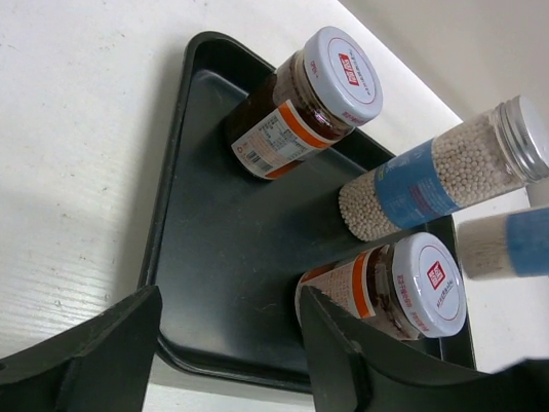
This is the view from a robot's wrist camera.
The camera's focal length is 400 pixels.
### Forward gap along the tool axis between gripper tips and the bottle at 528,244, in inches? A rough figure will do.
roughly 5 inches

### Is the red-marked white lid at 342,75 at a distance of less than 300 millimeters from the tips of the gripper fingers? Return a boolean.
true

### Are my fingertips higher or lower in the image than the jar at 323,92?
lower

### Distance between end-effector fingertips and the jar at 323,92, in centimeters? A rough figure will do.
roughly 14 centimeters

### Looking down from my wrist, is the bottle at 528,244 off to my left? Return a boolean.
false

